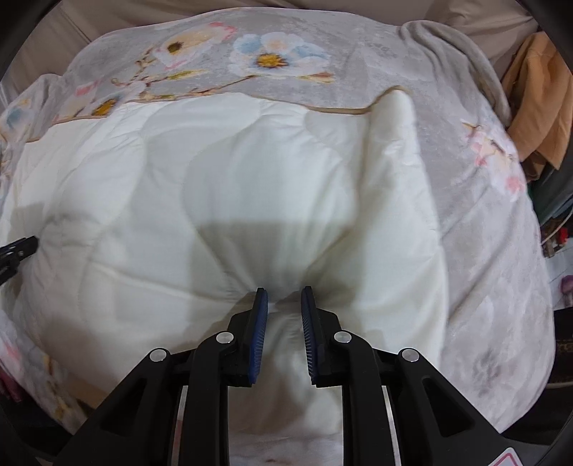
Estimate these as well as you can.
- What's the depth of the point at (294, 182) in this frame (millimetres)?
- 119 mm
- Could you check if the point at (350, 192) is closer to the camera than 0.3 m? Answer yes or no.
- yes
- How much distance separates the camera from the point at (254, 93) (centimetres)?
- 24.3 cm
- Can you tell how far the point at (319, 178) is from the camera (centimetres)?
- 12.2 cm
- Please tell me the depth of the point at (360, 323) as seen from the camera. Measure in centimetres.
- 9.9 cm
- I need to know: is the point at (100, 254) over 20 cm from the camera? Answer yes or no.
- no
